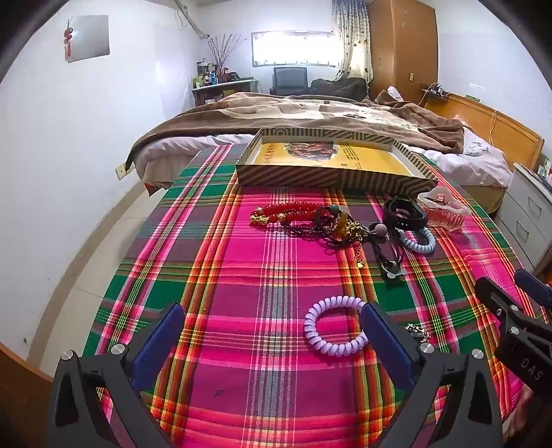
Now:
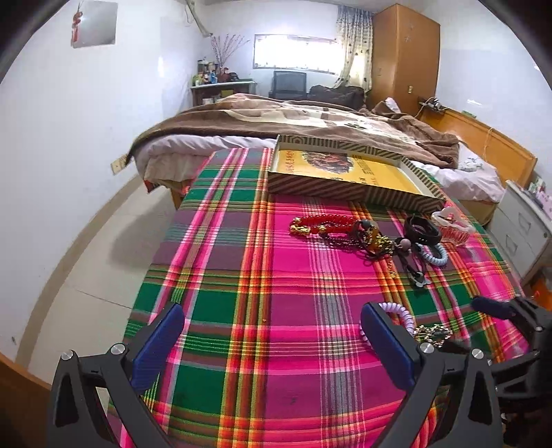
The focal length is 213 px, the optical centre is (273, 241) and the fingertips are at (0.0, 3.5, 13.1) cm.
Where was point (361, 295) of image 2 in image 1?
[316, 286]
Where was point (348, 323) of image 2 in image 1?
[293, 317]
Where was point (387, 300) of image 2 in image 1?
[347, 293]
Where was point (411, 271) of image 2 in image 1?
[383, 260]
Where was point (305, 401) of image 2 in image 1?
[230, 396]
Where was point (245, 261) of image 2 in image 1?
[200, 252]
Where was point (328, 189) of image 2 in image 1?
[299, 176]
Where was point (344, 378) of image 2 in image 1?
[277, 378]
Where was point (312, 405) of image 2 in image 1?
[237, 401]
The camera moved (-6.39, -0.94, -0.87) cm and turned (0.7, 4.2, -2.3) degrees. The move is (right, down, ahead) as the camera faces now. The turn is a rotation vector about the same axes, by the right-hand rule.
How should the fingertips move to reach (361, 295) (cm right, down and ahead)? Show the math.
In image 1: (316, 286)
Lens distortion: too large to triangulate
Estimated depth ≈ 18.9 cm
Right of the camera ≈ 8.5 cm
Down from the camera ≈ 5.2 cm
Offset = (right, down, depth) - fingertips = (8.5, 5.2, 18.9) - (0.0, 3.5, 13.1) = (8.5, 1.7, 5.8) cm
Between the fingers? no
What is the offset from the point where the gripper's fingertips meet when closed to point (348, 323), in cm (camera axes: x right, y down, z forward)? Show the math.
In image 1: (293, 317)
Lens distortion: too large to triangulate
Estimated depth ≈ 16.6 cm
Right of the camera ≈ 6.5 cm
Down from the camera ≈ 7.1 cm
Offset = (right, down, depth) - fingertips = (6.5, 7.1, 16.6) - (0.0, 3.5, 13.1) = (6.5, 3.6, 3.5) cm
Between the fingers? no
